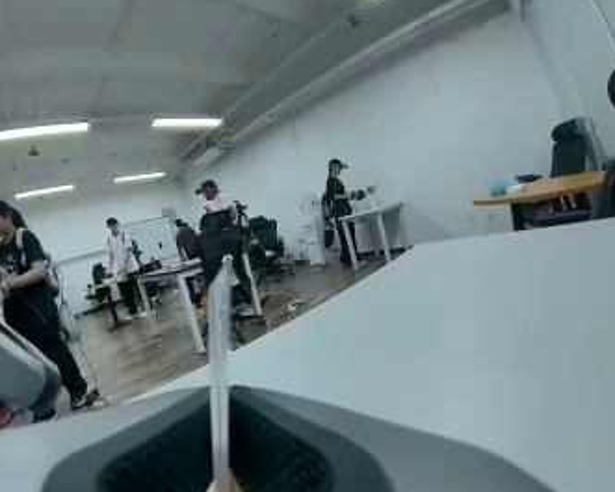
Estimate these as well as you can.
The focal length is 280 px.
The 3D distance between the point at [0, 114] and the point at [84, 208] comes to 2.88 meters.
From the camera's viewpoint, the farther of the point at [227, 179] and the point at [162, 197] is the point at [227, 179].
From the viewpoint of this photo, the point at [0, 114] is 2.48 meters away.
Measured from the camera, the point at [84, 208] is 5.02 meters away.
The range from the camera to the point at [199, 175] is 6.44 meters.
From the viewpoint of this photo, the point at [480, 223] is 3.87 meters away.
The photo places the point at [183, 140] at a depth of 5.99 meters.
